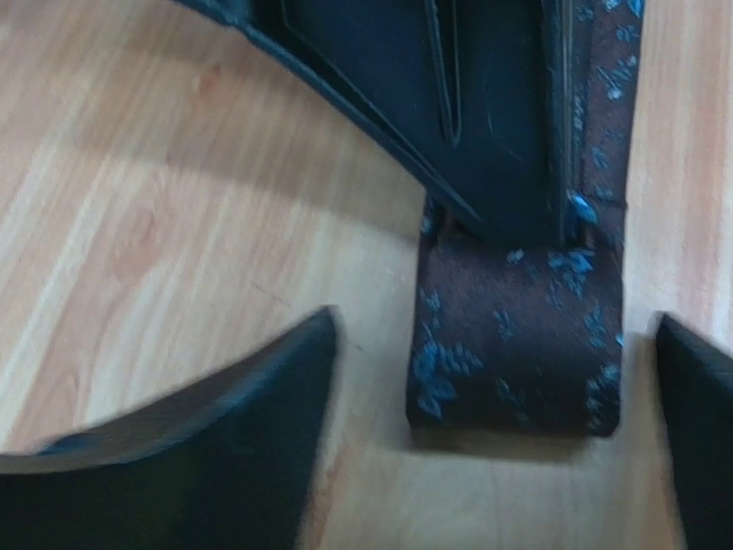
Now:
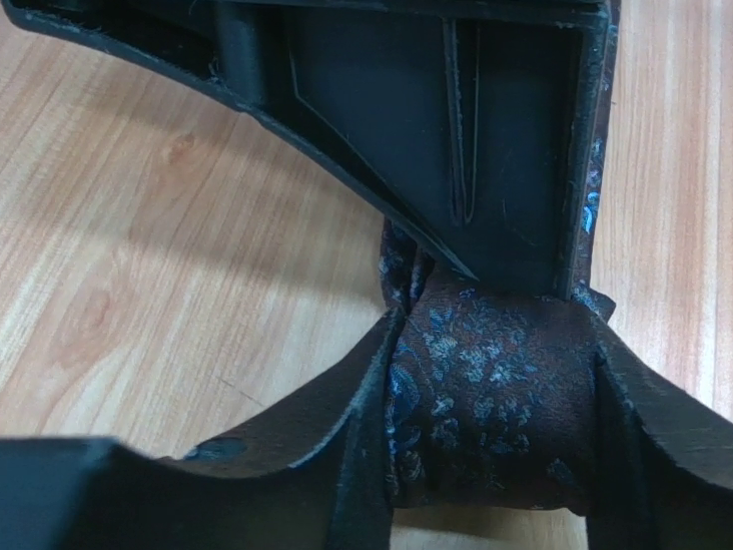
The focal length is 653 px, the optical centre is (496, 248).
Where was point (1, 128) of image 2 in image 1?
[53, 72]
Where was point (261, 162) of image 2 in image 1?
[281, 88]
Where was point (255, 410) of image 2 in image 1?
[285, 310]
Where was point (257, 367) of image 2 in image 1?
[286, 272]
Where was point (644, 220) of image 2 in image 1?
[661, 117]
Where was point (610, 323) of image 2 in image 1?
[625, 222]
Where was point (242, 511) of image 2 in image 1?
on the gripper
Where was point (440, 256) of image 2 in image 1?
moved
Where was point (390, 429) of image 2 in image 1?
on the gripper
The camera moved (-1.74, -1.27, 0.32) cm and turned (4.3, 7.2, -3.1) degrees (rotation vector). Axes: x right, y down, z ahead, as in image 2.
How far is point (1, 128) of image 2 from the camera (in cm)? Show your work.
In image 1: (53, 72)
Lens distortion: too large to triangulate
Estimated depth ≈ 16.0 cm
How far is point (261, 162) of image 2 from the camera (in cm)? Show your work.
In image 1: (281, 88)
Lens distortion: small
Without the rotation = (281, 88) rotated by (-4.3, -7.2, 3.1) degrees = (198, 119)
Parallax in x = 198 − 261 = -63 px
Pixels from centre = 198 − 496 = -298 px
Depth = (focal length × move right − pixels from centre × move ahead) ÷ parallax = (653 × (-1.74) − (-298) × 0.32) ÷ (-63) = (-1136.22 − (-95.36)) ÷ (-63) = -1040.86 ÷ (-63) = 16.5 cm
